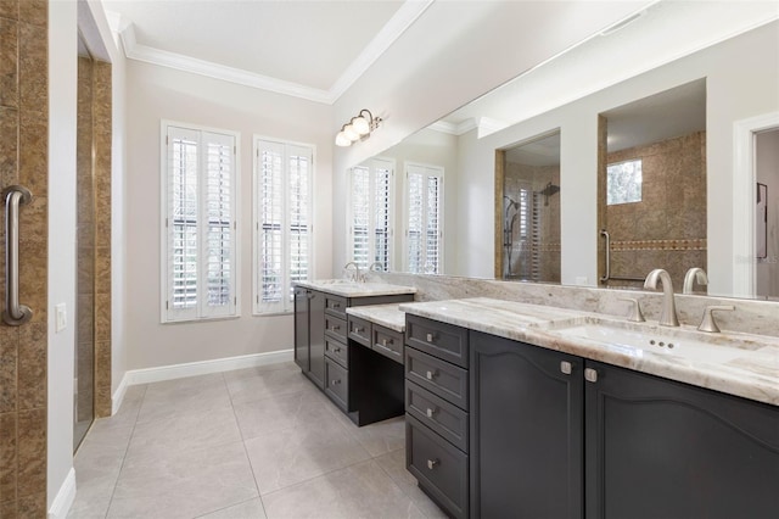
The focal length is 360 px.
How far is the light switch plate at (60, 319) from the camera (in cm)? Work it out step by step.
Opposite edges: (60, 303), (60, 331)
Real size ≈ 12.3 cm
Size in pixels = 331 - 303 = 28 px
Distance from the camera = focal length × real size / size in pixels = 360 × 12.3 / 28 = 158.1 cm
